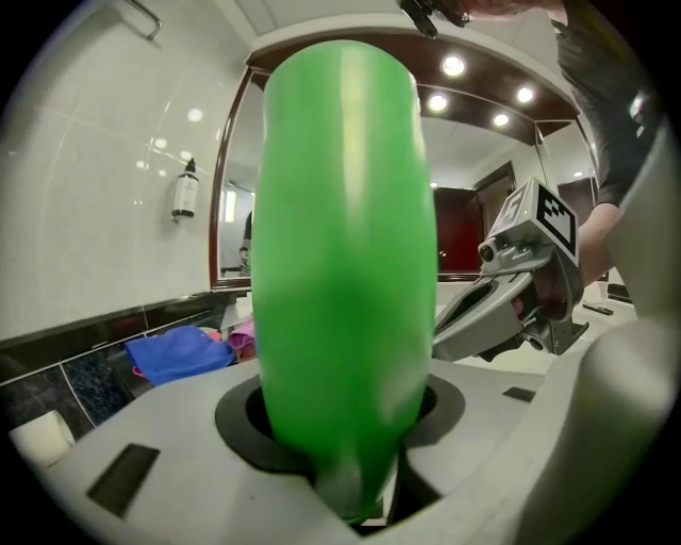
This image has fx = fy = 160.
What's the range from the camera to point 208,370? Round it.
Approx. 0.19 m.
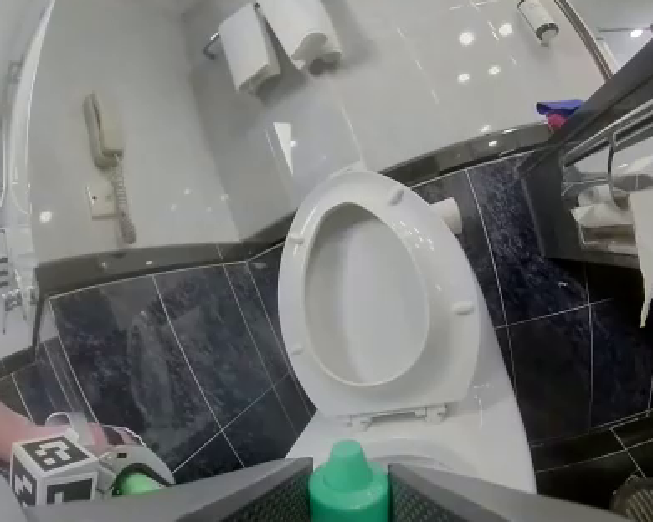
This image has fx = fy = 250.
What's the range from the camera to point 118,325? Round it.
Approx. 0.42 m.
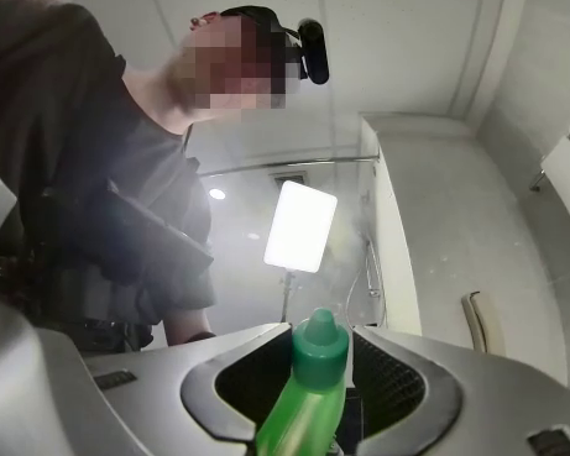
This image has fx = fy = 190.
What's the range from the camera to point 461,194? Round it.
Approx. 0.50 m.
